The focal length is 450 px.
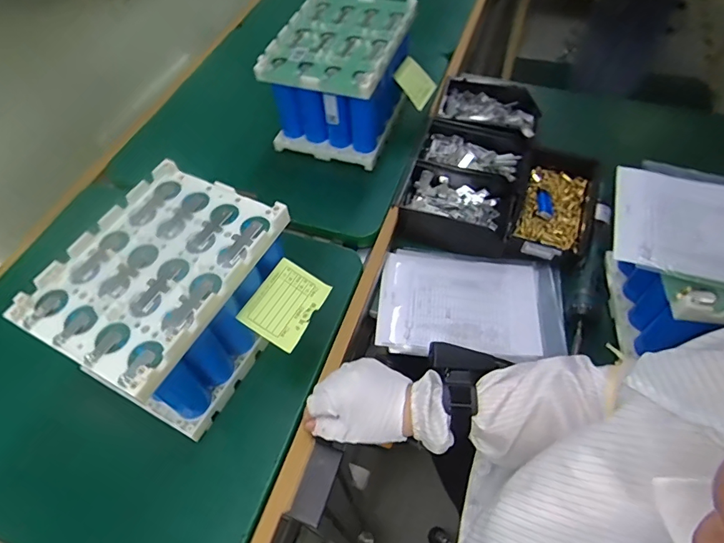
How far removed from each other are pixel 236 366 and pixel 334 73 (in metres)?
0.419

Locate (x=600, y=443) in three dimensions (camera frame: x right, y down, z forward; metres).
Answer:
(0.156, 0.113, 0.298)

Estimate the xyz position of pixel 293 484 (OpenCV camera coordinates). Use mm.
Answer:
(-74, 229, 489)

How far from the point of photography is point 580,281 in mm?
614

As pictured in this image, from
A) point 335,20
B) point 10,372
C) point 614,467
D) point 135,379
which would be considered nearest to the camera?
point 614,467

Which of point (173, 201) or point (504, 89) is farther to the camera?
point (504, 89)

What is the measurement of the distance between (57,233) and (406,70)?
0.617m

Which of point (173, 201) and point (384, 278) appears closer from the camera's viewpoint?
point (173, 201)

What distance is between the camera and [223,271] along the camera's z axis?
0.463 m

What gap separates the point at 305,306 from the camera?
0.513 m

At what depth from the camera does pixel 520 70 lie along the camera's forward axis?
191.0 cm

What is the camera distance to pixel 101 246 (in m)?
0.491

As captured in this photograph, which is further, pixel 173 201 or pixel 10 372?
pixel 10 372

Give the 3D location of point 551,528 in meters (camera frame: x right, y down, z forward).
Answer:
(0.128, 0.173, 0.306)

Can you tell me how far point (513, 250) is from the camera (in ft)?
2.154

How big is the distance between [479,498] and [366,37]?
648mm

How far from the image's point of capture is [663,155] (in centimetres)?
90.4

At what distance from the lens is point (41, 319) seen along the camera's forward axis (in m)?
0.441

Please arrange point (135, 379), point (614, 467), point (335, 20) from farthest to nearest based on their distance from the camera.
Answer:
point (335, 20) → point (135, 379) → point (614, 467)

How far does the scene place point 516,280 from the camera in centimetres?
65.9

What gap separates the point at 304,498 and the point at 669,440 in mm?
356

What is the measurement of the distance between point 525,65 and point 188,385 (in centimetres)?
189.7

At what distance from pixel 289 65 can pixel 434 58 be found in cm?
35.2
